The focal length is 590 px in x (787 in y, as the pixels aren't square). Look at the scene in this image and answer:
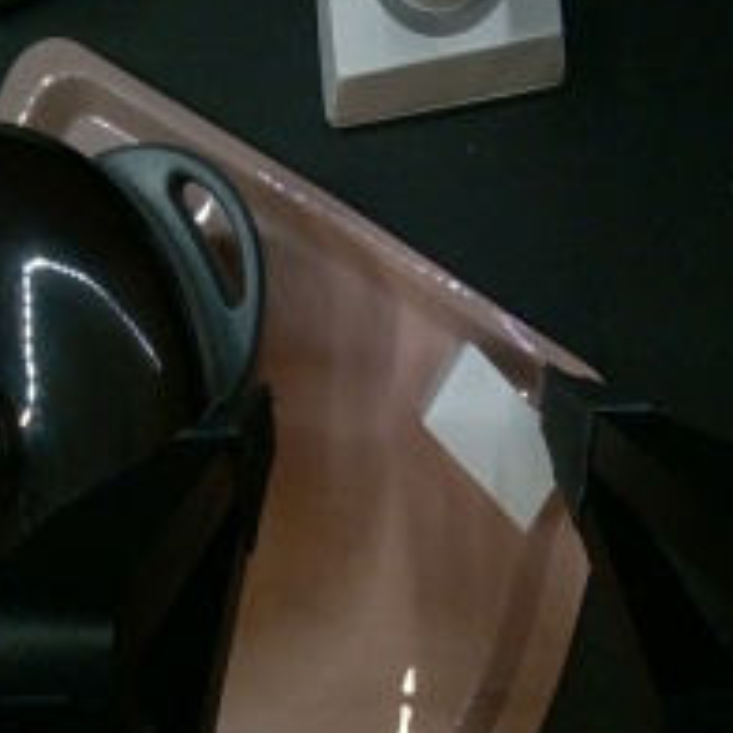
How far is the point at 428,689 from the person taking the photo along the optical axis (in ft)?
0.720

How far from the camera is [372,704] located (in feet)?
0.727

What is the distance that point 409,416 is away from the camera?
218mm

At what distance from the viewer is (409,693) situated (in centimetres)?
22.0

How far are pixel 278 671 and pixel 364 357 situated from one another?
0.310 feet

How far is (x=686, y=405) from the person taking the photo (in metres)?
0.214

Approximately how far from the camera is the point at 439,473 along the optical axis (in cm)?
21.8

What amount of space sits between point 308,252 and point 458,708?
0.138 metres

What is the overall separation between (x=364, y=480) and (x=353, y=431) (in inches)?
0.56

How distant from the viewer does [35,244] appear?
0.133 meters

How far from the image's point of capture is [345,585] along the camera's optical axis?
0.727 feet

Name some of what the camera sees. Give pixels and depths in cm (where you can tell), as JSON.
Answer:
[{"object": "pinkish tray", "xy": [387, 574], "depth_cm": 22.0}, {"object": "shiny lid", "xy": [31, 312]}]

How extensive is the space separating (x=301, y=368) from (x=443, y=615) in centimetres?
8.6

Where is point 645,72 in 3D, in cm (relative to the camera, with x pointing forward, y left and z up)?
(21.2, -10.4, 8.2)

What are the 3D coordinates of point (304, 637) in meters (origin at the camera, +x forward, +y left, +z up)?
(0.223, 0.023, -0.076)
